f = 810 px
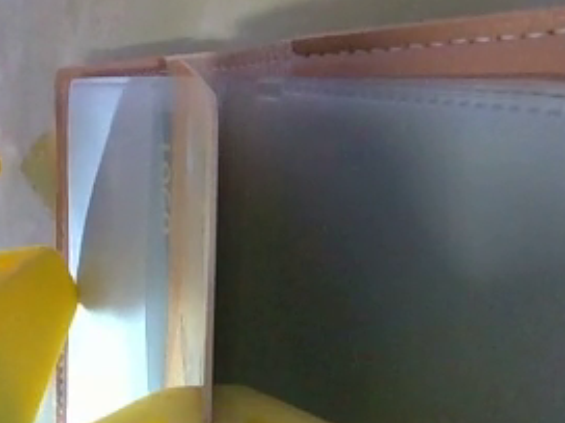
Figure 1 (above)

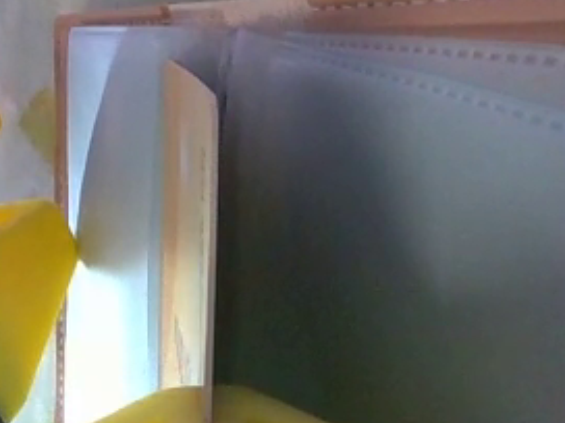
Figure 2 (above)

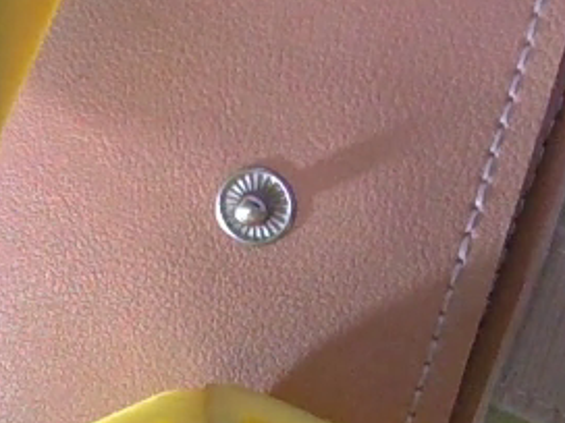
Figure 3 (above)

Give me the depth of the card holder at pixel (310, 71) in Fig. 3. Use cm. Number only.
9.1

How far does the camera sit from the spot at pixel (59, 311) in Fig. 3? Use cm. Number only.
10.0

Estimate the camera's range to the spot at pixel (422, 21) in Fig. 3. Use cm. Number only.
8.8

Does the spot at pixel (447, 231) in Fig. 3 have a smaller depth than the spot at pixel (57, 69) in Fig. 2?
yes

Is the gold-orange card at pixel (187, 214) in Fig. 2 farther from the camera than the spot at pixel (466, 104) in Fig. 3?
yes

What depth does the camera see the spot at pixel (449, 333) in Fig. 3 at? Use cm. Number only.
9.0

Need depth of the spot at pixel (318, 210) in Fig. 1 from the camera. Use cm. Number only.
10.6

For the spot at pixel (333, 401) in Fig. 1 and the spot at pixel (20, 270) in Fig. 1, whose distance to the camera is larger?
spot at pixel (20, 270) in Fig. 1

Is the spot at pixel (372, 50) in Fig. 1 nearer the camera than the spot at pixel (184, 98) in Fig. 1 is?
yes

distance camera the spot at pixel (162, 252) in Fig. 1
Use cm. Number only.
14.0

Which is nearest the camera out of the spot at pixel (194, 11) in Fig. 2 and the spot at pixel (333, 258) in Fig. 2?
spot at pixel (333, 258) in Fig. 2

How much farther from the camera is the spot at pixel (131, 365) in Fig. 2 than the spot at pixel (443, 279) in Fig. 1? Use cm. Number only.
6.6

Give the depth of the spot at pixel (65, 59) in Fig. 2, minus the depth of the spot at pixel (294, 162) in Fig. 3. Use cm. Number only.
9.2

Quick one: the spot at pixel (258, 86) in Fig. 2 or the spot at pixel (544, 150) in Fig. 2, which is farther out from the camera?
spot at pixel (258, 86) in Fig. 2

